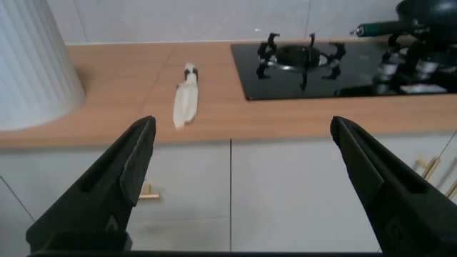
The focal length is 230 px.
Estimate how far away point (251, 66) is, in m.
0.510
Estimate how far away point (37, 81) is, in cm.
35.4
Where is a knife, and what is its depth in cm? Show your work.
Pixel: (186, 103)
Opposite edges: (175, 94), (198, 97)
Size in pixels = sqrt((198 - 175)^2 + (97 - 94)^2) = 23 px
Physical size: about 3.8 cm
Distance = focal length * physical size / size in pixels = 230 * 3.8 / 23 = 38.0 cm
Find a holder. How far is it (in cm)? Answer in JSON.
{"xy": [32, 64], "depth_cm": 34.3}
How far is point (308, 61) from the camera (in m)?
0.530
